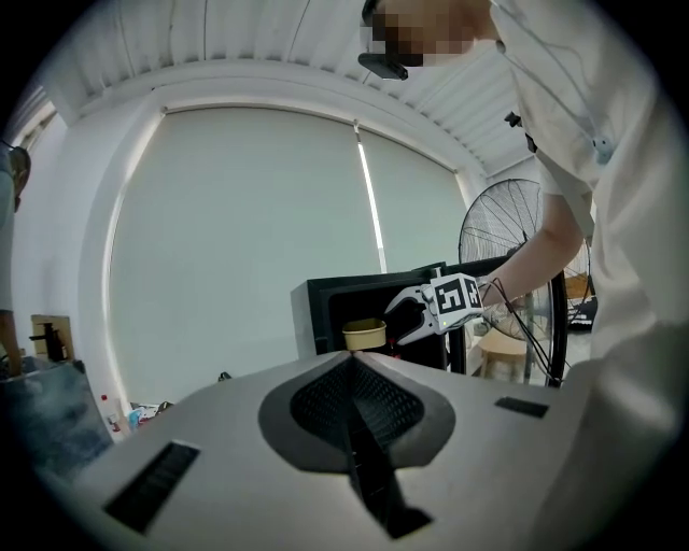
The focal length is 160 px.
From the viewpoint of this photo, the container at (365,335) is 14.6 inches away.
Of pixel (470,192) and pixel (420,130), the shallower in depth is pixel (420,130).
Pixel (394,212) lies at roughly 48.6 inches from the camera.
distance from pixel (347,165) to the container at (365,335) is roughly 48.6 inches
